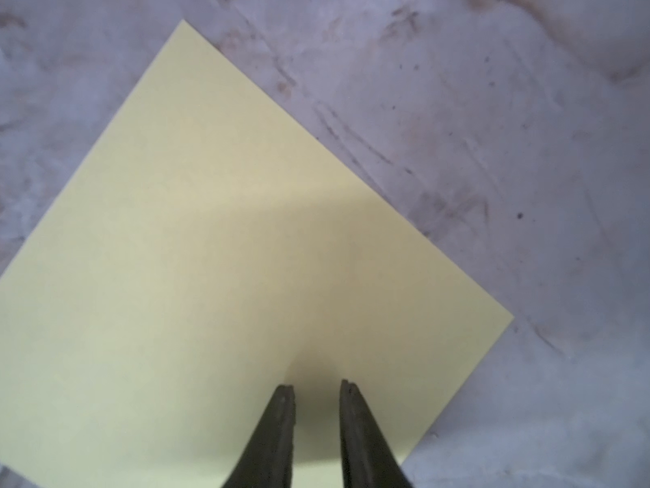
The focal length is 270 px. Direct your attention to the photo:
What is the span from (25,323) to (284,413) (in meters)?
0.09

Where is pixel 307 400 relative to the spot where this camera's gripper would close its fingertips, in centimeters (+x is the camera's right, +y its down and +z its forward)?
(-0.4, 0.2, 0.2)

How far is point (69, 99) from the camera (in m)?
0.08

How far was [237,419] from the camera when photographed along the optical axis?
96 millimetres

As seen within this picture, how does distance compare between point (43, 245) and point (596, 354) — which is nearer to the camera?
point (43, 245)

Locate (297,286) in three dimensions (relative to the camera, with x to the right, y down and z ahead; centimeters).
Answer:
(-0.9, 1.4, 9.4)

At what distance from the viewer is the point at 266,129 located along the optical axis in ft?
0.29

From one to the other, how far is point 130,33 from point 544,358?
17.7 cm

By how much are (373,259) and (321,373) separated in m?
0.04

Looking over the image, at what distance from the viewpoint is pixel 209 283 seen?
9.1 centimetres

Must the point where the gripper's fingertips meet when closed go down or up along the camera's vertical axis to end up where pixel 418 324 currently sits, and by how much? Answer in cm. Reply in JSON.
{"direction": "up", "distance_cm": 2.3}

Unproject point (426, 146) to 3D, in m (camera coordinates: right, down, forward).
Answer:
(0.035, -0.031, 0.094)

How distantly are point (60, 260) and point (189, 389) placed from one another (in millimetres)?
57

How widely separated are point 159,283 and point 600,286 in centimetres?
16.0

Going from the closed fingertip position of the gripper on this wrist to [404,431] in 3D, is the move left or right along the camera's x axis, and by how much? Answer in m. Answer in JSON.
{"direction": "right", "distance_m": 0.031}

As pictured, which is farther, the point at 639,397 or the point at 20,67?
the point at 639,397

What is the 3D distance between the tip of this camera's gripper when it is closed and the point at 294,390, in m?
0.009

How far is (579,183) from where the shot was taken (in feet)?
0.33

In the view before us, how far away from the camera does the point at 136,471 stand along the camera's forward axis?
0.09m

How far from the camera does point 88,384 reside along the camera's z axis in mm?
90

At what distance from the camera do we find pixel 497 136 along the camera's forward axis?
0.10 meters

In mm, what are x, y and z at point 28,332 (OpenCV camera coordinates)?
(-96, 27, 86)

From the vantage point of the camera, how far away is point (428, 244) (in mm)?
97
